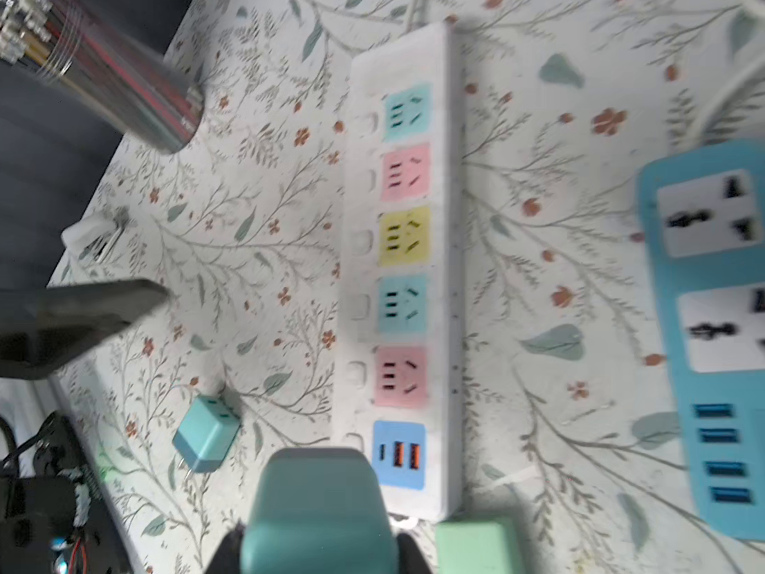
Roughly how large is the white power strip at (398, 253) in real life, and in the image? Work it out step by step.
Physical size ~ 29.8 cm
Opposite edges: (398, 39), (398, 513)
Apparent size = 513 - 39 = 474 px
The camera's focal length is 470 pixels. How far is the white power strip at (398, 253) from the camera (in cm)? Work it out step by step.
Depth = focal length * physical size / apparent size = 470 * 29.8 / 474 = 29.5 cm
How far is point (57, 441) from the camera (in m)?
0.517
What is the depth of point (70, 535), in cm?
45.8
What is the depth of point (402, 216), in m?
0.305
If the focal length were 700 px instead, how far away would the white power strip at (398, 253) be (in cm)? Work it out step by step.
Depth = focal length * physical size / apparent size = 700 * 29.8 / 474 = 44.0 cm
